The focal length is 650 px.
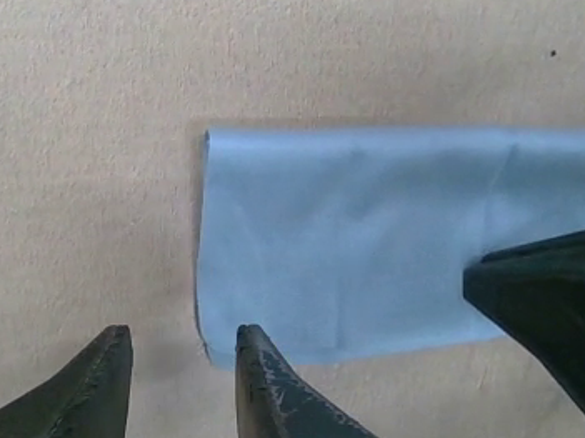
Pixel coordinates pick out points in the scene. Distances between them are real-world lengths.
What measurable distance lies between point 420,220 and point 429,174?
0.045 feet

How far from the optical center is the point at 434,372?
206mm

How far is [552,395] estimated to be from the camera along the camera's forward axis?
225mm

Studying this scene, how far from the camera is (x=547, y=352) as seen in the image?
179mm

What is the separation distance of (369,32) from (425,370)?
0.103 m

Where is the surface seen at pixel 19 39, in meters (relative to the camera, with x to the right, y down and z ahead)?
(-0.064, -0.042, 0.146)

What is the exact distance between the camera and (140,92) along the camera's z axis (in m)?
0.158

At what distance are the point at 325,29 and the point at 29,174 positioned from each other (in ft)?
0.278

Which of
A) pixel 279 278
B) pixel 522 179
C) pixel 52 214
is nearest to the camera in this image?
pixel 52 214

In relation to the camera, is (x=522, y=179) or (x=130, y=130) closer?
(x=130, y=130)

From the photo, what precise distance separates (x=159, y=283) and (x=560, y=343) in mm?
105

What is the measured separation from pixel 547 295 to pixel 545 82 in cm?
6.7

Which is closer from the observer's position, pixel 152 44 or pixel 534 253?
pixel 152 44

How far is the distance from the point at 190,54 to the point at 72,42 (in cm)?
2.9

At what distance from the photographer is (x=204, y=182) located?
0.168 metres

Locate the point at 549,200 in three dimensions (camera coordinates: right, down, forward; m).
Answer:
(0.077, -0.005, 0.207)

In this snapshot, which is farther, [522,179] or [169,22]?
[522,179]

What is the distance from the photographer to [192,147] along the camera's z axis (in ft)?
0.544

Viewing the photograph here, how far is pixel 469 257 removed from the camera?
0.660ft

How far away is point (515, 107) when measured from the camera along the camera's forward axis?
19.9cm

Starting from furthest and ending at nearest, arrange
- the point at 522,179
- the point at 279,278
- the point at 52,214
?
the point at 522,179, the point at 279,278, the point at 52,214

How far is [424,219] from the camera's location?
192 millimetres

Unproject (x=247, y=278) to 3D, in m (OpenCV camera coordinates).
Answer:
(-0.013, 0.016, 0.176)
